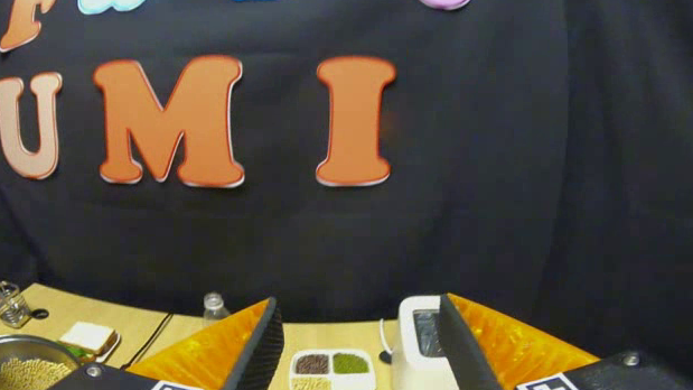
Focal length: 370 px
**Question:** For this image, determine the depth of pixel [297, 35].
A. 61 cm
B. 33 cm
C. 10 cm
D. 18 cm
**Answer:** A. 61 cm

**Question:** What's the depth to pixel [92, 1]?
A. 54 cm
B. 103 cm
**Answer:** A. 54 cm

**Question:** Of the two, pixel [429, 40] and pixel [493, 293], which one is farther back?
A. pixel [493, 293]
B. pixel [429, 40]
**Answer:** A. pixel [493, 293]

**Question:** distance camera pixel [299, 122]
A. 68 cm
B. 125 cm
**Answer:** A. 68 cm

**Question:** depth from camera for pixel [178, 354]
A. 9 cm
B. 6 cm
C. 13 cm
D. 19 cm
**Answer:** A. 9 cm

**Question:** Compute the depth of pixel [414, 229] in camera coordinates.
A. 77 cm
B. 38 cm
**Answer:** A. 77 cm

